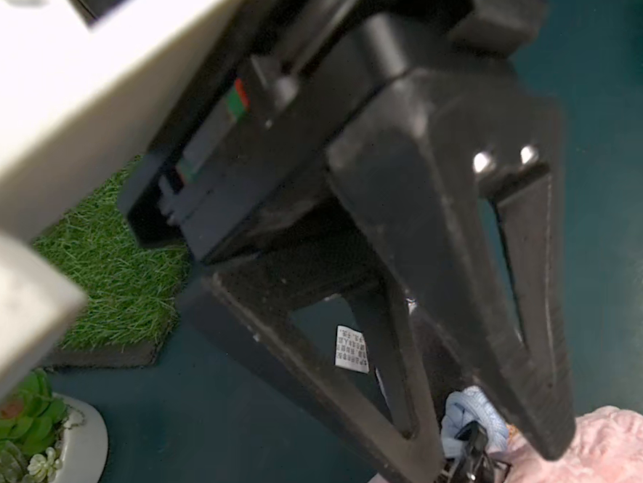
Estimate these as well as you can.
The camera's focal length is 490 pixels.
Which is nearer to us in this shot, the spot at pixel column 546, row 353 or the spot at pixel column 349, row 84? The spot at pixel column 349, row 84 is nearer the lens.
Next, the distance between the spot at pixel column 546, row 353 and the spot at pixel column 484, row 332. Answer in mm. 28 mm
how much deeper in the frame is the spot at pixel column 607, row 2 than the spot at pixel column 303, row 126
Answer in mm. Just about 258 mm.
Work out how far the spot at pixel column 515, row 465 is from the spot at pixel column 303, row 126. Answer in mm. Straight line: 112 mm.
